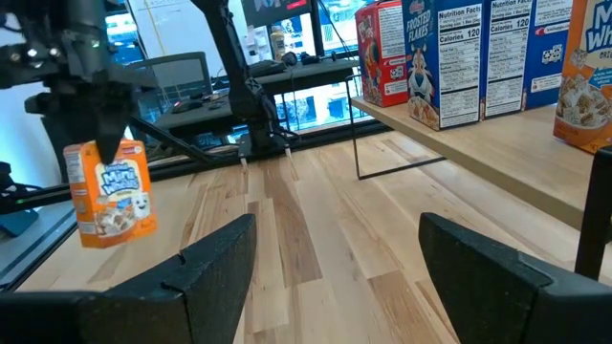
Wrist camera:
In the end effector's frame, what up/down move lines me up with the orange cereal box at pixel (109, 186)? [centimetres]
Go 8.9 cm down.

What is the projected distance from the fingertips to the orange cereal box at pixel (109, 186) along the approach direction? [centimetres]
Close to 23.9 cm.

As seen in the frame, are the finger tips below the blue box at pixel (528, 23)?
Yep.

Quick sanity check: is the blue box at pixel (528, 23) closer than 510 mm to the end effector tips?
yep

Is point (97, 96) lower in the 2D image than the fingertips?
Nope.

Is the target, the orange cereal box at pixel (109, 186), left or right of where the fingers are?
Left!

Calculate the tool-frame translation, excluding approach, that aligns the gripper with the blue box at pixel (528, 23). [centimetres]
The gripper should go 17.3 cm right and 8.3 cm up.

